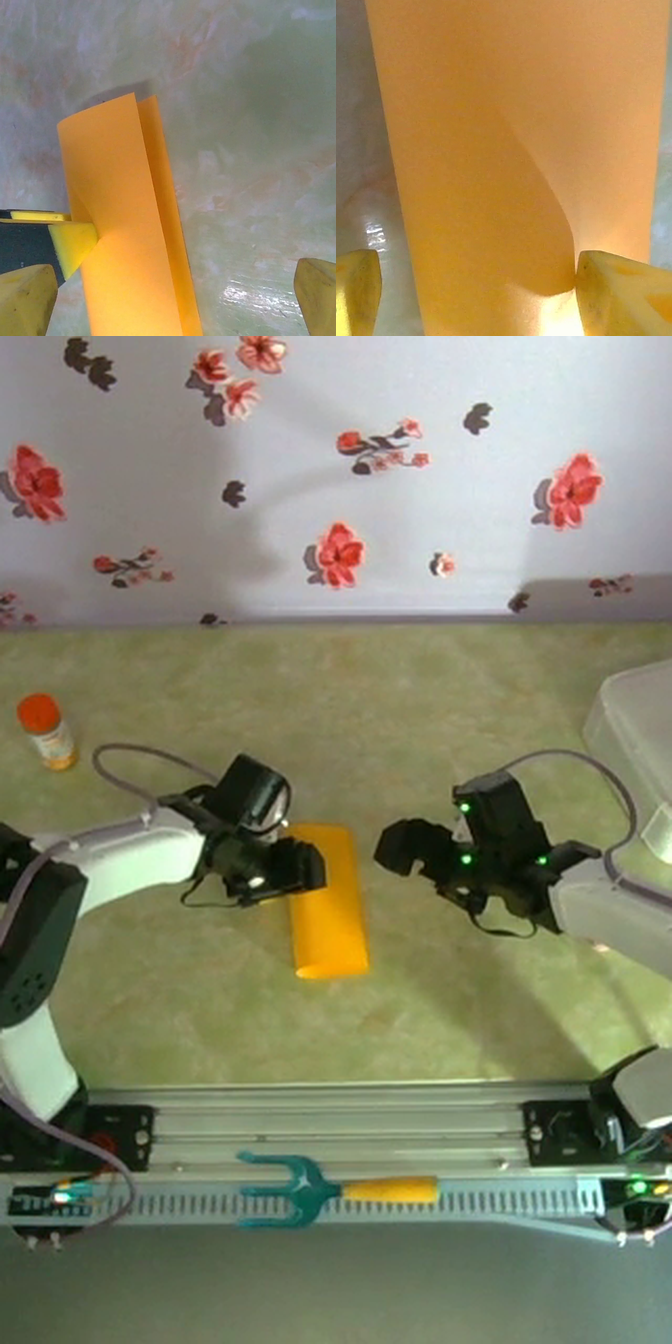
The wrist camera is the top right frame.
Question: As viewed from the wrist camera, by how much is the folded paper at (513, 90) above or below the gripper's line?
Answer: Up: 1.3 inches.

Question: How far does the arm still need to advance before the fingertips are even with the folded paper at (513, 90)?
Answer: 0.9 inches.

